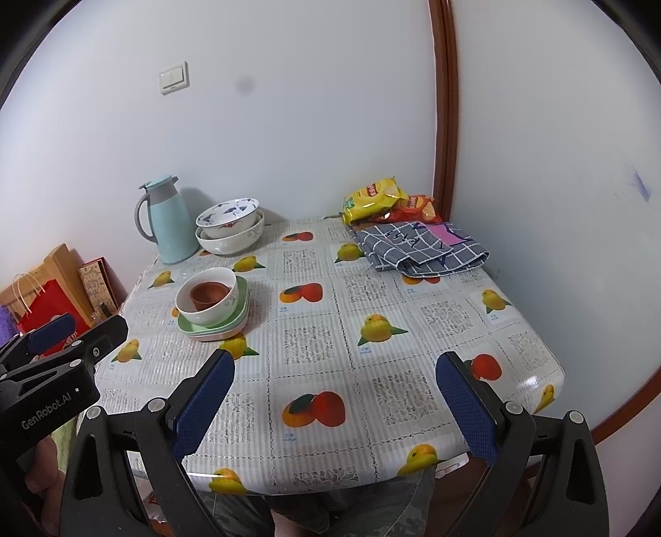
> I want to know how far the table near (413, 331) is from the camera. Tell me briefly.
Its depth is about 40.3cm.
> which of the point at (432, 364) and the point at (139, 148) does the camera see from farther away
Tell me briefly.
I'd go with the point at (139, 148).
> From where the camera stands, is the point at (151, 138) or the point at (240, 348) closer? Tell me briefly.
The point at (240, 348) is closest.
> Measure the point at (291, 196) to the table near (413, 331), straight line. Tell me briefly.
About 54.3cm apart.
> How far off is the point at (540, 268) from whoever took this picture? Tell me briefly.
Roughly 44.5cm.
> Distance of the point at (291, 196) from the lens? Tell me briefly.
Maybe 73.4cm.
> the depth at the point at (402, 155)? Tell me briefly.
72.1cm or so.
